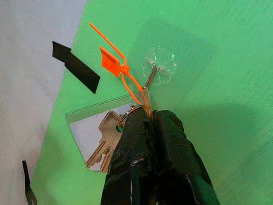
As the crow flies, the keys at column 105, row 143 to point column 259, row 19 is 12.7 cm.
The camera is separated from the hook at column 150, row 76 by 11.8 cm.
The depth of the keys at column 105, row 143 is 14.1 cm.
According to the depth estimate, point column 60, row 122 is 19.1 cm from the camera.
